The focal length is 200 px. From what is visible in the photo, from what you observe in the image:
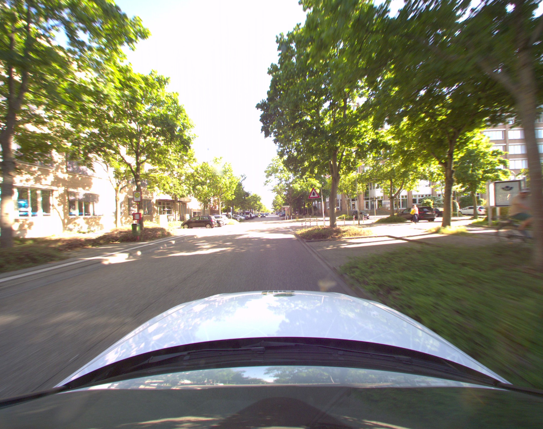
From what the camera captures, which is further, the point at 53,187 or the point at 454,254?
the point at 53,187

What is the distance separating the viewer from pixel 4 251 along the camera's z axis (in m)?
6.13

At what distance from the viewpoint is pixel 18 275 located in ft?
17.9

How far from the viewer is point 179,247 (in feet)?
35.0

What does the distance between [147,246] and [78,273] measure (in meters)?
4.21

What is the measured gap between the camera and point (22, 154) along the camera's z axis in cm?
1053

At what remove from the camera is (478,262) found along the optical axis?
3.48m

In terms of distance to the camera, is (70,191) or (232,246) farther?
(70,191)

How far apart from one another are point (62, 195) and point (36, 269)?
55.2 ft

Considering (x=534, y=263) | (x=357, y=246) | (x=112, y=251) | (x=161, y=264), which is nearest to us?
(x=534, y=263)

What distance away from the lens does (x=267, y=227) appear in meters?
20.9

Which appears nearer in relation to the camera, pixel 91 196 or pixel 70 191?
pixel 70 191

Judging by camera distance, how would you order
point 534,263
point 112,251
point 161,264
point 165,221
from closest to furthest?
point 534,263, point 161,264, point 112,251, point 165,221

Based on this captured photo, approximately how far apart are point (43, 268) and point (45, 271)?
26.6 inches

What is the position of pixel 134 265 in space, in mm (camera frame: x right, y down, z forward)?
(-4693, 1707, 6765)

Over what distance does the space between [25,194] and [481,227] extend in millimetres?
33491

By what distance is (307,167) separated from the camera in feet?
52.3

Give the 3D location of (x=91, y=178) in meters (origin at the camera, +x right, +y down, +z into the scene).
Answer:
(-18.77, -3.46, 20.72)

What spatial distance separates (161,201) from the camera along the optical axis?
3397 cm

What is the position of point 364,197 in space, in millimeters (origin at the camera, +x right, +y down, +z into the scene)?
(23373, -4127, 53368)

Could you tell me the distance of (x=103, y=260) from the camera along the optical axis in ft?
23.5

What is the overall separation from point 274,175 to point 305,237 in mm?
33679

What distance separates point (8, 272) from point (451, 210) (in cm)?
1682
